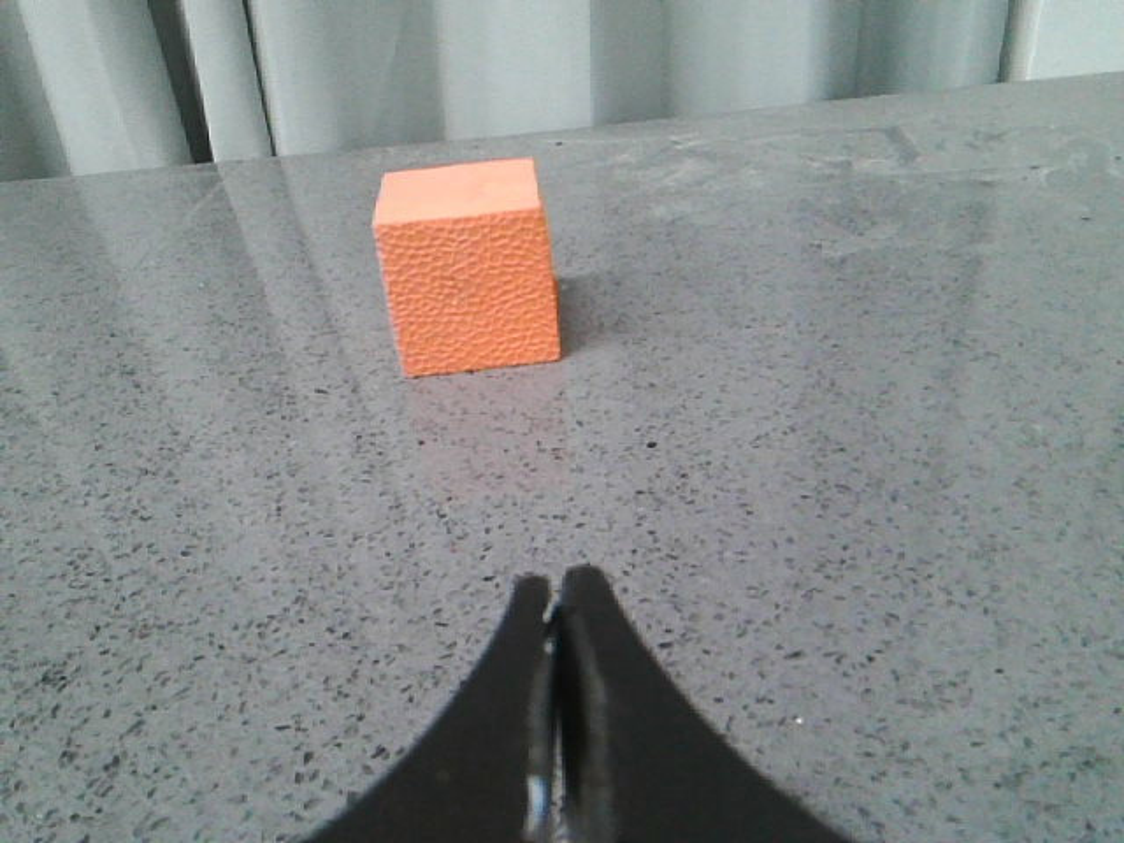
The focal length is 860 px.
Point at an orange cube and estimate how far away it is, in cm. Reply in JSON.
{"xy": [469, 264], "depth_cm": 29.9}
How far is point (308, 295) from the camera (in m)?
0.398
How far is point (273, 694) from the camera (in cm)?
19.6
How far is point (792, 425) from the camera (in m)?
0.271
